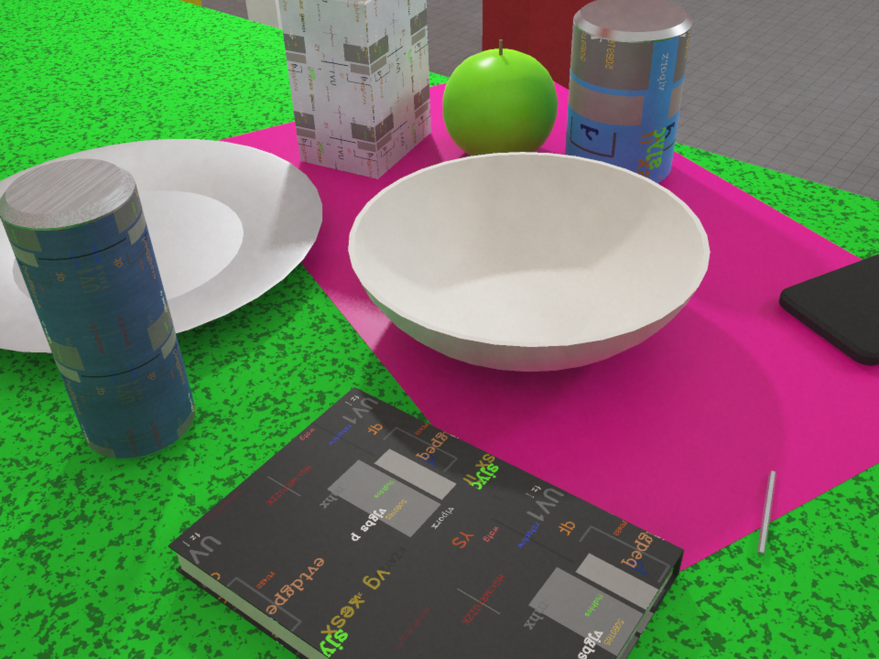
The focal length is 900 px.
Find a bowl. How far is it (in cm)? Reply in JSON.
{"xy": [528, 258], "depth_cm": 53.9}
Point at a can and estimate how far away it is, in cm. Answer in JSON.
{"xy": [627, 83], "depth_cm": 55.5}
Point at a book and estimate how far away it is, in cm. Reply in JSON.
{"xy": [422, 550], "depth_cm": 35.7}
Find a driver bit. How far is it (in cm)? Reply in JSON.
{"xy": [766, 513], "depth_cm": 38.3}
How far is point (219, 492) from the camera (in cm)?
40.6
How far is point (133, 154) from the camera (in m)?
0.640
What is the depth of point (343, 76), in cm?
59.3
